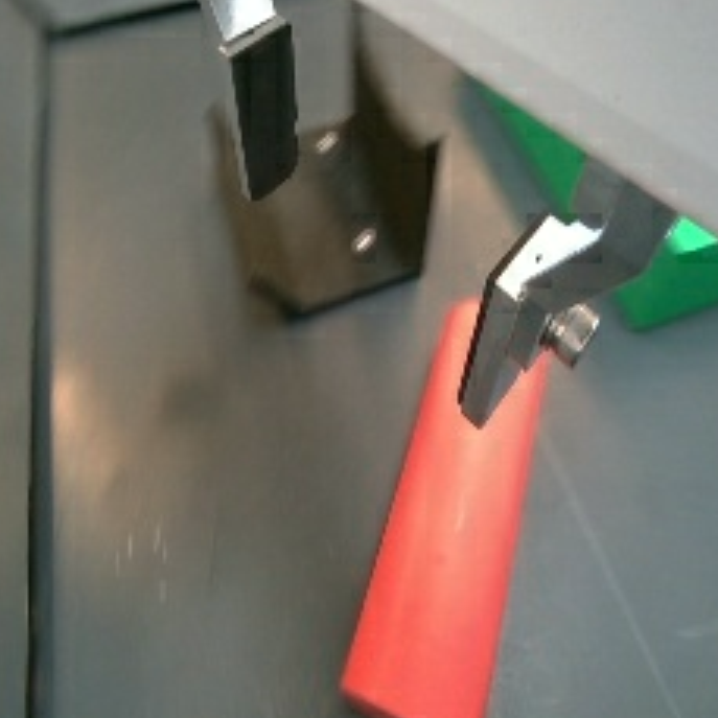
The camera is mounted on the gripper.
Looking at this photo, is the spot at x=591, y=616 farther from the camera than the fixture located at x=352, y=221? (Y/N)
N.

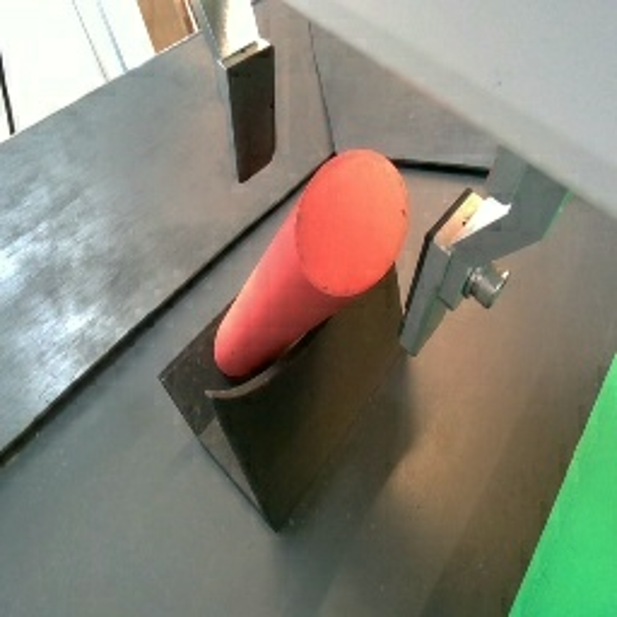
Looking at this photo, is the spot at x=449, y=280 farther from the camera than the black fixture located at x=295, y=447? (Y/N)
N.

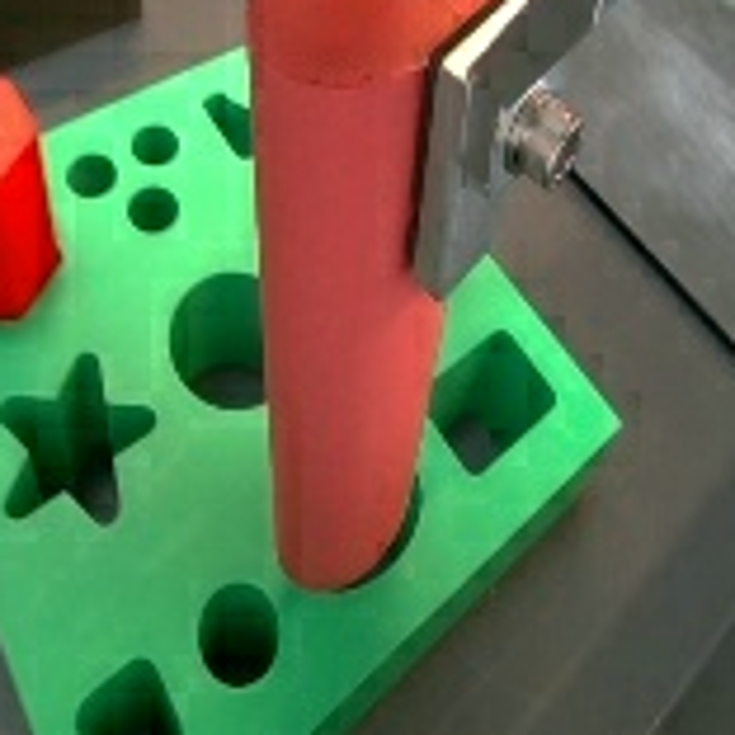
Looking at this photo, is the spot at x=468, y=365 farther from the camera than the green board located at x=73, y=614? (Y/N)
Y.

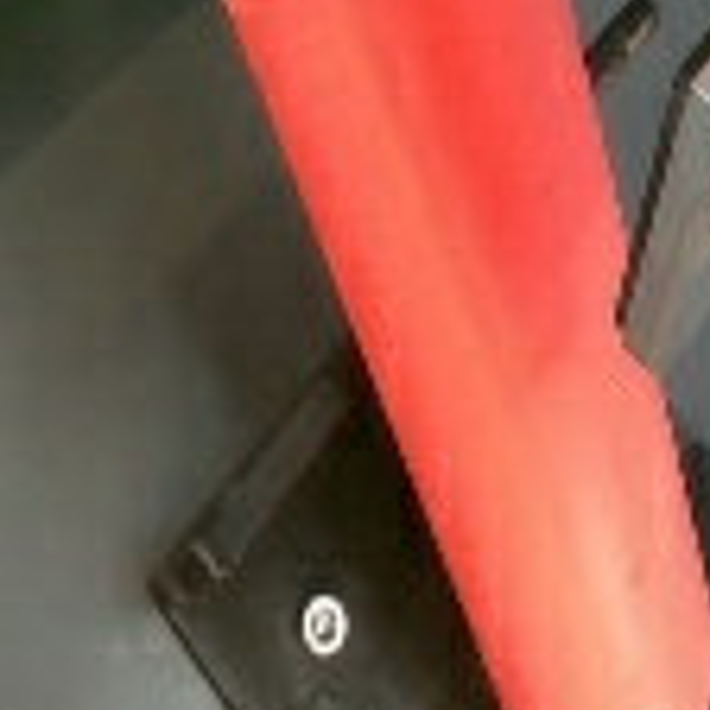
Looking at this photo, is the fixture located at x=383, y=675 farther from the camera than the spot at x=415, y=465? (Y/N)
Y.

